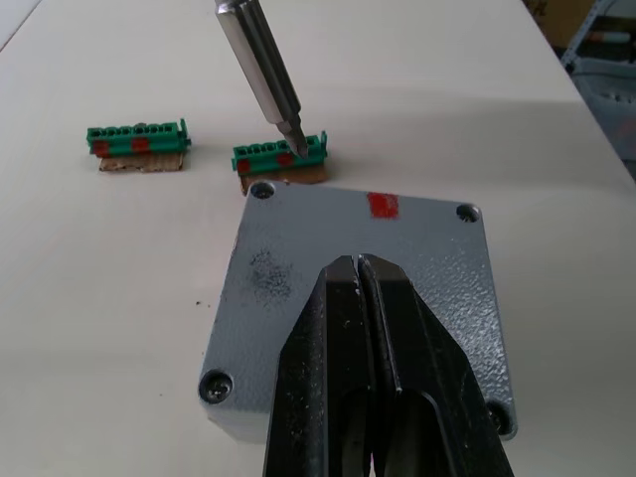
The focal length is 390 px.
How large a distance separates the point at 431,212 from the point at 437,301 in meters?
0.035

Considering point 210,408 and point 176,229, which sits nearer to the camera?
point 210,408

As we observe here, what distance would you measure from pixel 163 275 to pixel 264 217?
74 millimetres

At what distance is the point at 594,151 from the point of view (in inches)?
9.18

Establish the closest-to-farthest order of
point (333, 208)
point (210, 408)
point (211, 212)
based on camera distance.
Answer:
point (210, 408) → point (333, 208) → point (211, 212)

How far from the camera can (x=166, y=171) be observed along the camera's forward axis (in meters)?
0.207

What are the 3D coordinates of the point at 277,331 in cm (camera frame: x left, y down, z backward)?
(1.1, 2.5, -10.2)

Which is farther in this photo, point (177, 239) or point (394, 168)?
point (394, 168)

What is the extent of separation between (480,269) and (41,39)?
1.056 feet

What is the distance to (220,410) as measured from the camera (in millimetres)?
91

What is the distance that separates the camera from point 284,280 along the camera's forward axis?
111 mm

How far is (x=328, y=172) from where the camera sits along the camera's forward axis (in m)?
0.212

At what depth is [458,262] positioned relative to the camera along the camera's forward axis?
0.116 metres

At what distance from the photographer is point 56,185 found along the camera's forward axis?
19.9 centimetres

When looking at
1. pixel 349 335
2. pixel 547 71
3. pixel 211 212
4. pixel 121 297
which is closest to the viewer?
pixel 349 335

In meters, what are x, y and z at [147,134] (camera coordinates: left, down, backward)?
(0.087, -0.052, -0.199)

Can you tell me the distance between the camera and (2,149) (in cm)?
21.1

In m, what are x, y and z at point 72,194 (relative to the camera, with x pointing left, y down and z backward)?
(0.125, -0.022, -0.196)

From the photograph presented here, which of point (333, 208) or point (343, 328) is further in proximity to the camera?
point (333, 208)

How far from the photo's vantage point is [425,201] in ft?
0.436

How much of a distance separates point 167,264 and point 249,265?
78mm

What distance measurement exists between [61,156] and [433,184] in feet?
0.662

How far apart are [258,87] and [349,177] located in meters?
0.098
